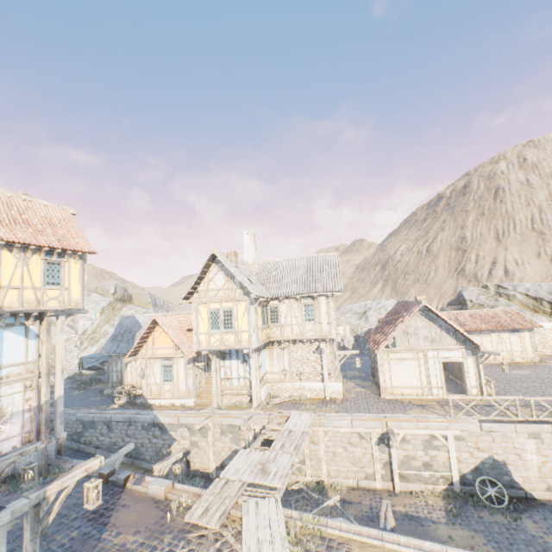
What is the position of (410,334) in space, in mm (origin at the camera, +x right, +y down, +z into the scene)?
(8603, 3734, 17703)

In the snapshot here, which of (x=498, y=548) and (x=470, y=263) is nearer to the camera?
(x=498, y=548)

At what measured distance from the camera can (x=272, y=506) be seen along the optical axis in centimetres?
855

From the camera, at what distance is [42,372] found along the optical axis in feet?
42.8

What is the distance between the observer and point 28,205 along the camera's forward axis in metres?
14.2

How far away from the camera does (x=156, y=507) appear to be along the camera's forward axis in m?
9.19

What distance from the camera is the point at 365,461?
47.6 ft

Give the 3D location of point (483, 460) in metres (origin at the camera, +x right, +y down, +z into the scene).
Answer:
(10.02, 8.89, 13.33)

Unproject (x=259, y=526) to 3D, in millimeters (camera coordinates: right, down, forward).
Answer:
(-479, 7131, 7855)

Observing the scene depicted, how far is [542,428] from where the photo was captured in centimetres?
1281

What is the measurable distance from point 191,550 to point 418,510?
1064 cm

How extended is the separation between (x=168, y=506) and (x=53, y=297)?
10607mm

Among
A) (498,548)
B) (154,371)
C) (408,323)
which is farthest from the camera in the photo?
(154,371)

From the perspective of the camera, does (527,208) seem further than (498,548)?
Yes

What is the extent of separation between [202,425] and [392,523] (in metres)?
10.5

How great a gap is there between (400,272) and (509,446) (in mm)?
63937

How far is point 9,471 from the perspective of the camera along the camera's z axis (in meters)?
11.5

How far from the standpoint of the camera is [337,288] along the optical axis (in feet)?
60.4

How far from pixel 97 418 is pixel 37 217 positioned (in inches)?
518

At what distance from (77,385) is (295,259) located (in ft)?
78.9

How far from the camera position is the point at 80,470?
6281 millimetres

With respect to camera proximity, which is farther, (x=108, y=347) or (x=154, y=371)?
(x=108, y=347)

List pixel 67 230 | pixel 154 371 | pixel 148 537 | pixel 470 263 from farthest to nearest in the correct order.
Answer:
pixel 470 263 → pixel 154 371 → pixel 67 230 → pixel 148 537
